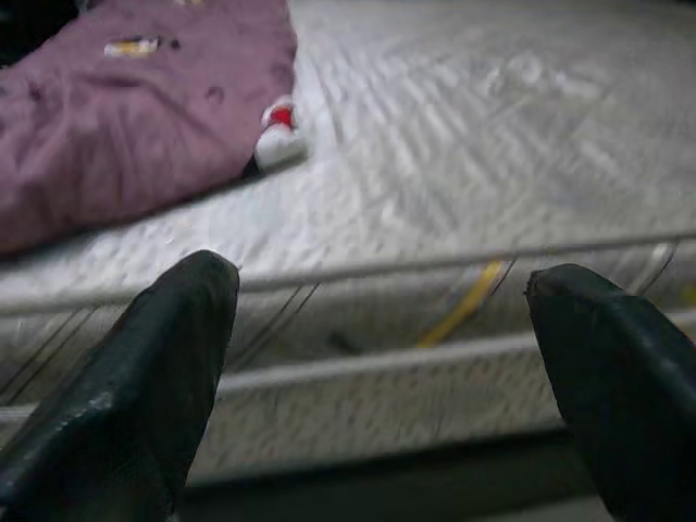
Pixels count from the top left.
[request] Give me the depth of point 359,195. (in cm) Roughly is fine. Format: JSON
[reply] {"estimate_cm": 40}
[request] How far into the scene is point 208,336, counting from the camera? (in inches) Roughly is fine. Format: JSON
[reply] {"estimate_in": 3}
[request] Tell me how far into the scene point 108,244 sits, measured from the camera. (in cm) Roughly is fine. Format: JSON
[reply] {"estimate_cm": 34}
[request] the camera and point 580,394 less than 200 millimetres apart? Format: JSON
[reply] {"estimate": true}
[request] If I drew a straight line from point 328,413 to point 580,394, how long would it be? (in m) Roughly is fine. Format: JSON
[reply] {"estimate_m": 0.30}
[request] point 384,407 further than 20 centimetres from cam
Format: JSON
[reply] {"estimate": true}
